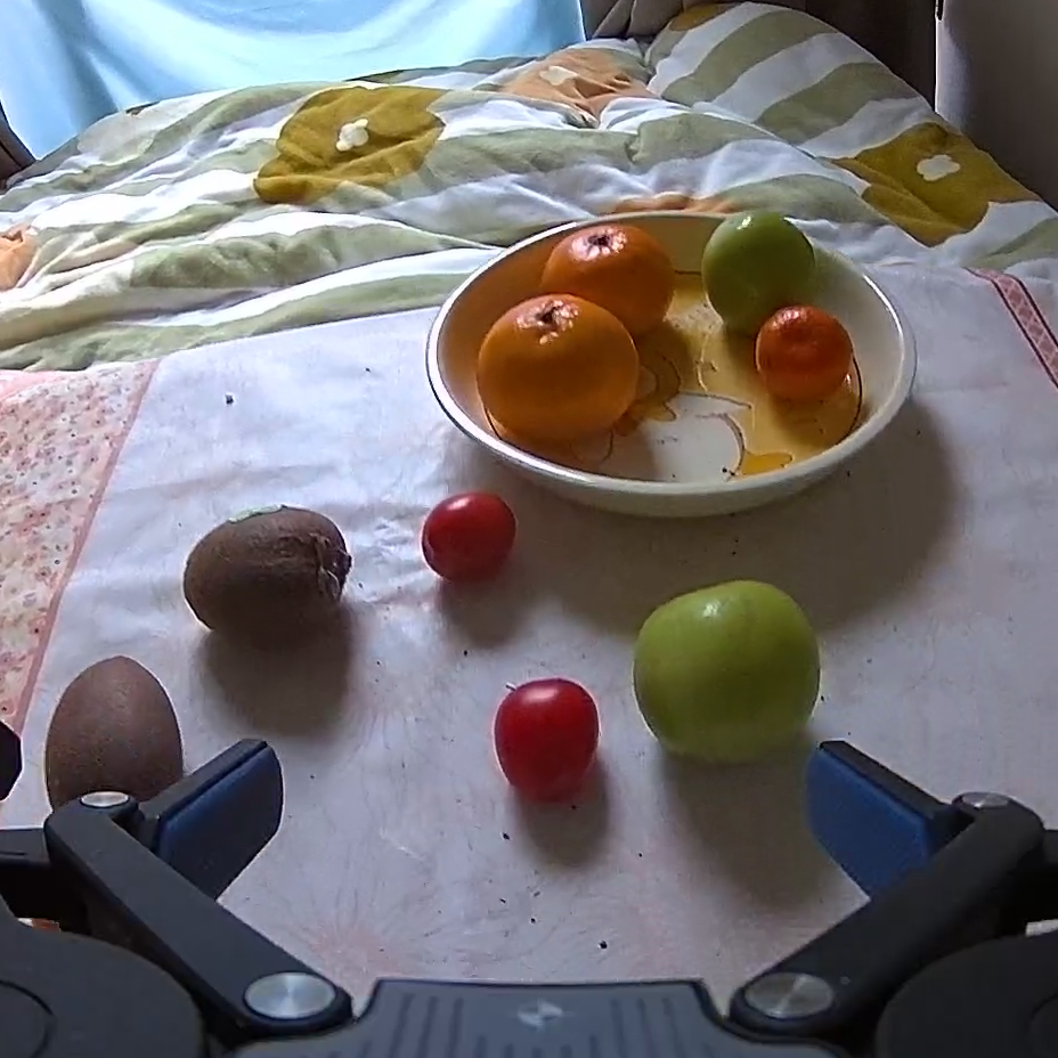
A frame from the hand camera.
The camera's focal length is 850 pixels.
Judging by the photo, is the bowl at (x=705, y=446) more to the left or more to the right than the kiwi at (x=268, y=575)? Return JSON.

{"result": "right"}

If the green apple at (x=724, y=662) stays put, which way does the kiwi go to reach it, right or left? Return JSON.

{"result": "right"}

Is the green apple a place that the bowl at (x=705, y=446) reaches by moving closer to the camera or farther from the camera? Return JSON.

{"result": "closer"}

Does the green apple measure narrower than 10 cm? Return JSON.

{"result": true}

